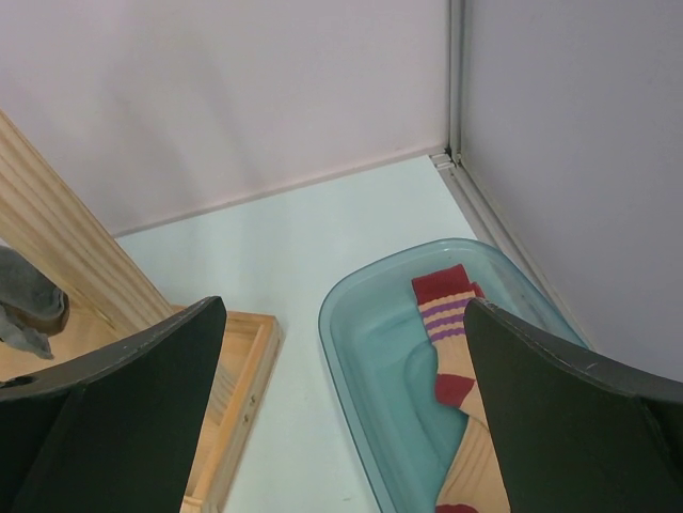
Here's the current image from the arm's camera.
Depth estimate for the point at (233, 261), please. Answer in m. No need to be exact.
Around 0.70m.
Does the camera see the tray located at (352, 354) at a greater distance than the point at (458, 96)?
no
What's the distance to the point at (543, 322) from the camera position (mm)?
About 501mm.
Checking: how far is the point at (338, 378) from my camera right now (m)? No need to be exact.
Depth: 0.46m.
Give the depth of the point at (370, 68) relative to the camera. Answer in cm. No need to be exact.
The depth is 69cm.
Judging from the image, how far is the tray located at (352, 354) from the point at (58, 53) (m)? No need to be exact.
Just about 0.58m.
